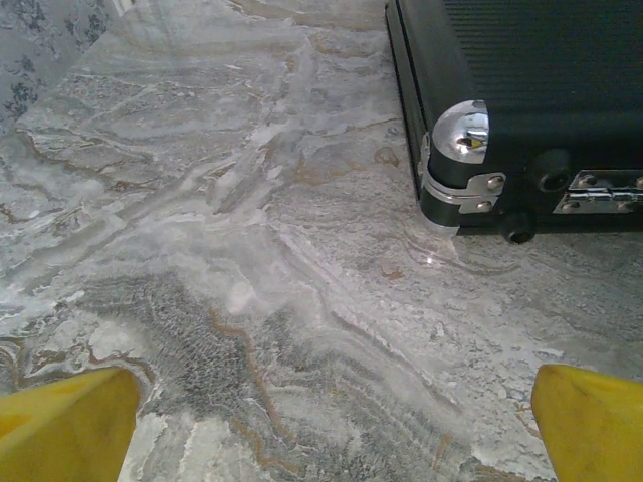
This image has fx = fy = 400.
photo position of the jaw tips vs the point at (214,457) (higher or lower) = higher
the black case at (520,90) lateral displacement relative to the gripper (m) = right: 0.065
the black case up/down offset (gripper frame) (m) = up: 0.060
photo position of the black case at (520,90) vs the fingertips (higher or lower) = higher
